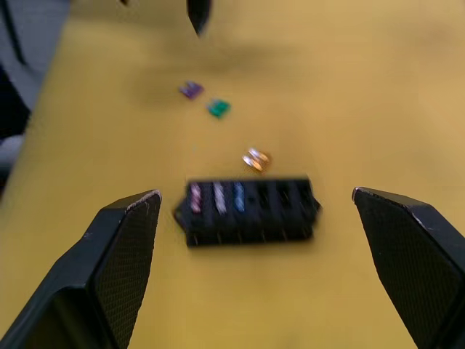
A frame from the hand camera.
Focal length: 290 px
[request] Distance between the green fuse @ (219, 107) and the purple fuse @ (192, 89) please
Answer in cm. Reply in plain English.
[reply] Estimated: 3.3 cm.
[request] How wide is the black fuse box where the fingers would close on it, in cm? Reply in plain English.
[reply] 4.4 cm
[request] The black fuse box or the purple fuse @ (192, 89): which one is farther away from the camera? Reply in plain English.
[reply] That's the purple fuse.
